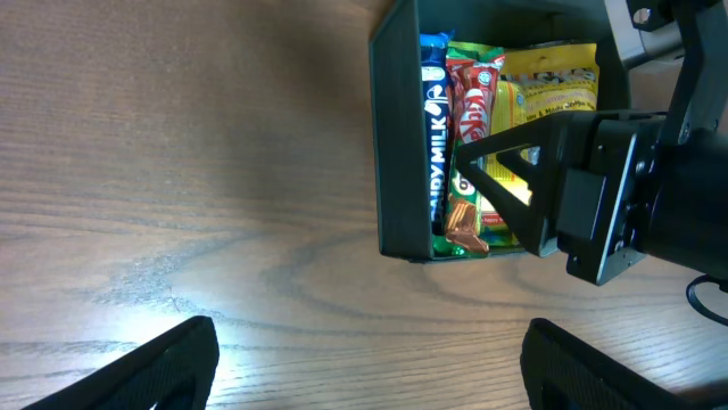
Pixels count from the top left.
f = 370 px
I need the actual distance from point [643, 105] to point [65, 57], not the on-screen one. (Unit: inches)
21.4 in.
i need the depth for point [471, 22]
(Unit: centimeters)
28.4 cm.
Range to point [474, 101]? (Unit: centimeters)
24.1 cm.
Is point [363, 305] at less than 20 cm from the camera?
No.
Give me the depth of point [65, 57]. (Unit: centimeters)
24.2 cm.
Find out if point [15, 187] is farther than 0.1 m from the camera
Yes.
